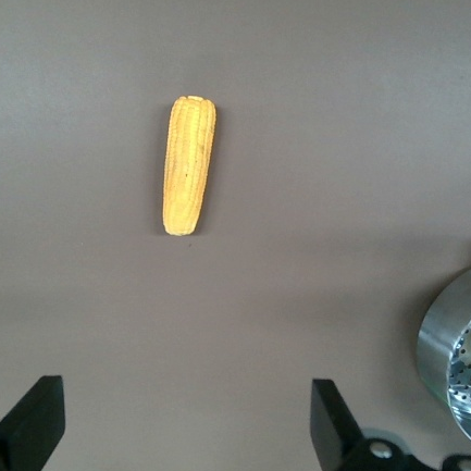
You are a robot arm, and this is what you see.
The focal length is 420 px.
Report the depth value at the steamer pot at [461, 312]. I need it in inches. 19.4
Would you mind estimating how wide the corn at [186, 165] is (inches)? 2.0
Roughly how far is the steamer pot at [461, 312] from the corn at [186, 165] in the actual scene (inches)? 14.4
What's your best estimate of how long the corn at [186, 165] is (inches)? 6.1
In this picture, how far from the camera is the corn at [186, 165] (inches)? 18.3
